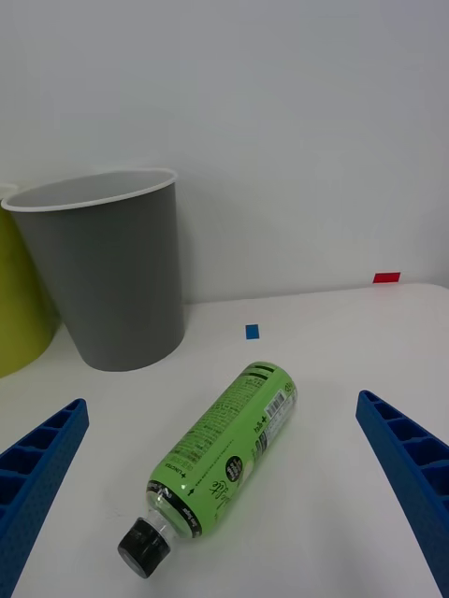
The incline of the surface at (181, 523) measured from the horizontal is 79 degrees.
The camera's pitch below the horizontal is 28 degrees.
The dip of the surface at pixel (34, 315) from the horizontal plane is 87 degrees.
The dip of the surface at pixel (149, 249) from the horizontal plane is 83 degrees.
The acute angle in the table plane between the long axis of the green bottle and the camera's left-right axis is 56 degrees.
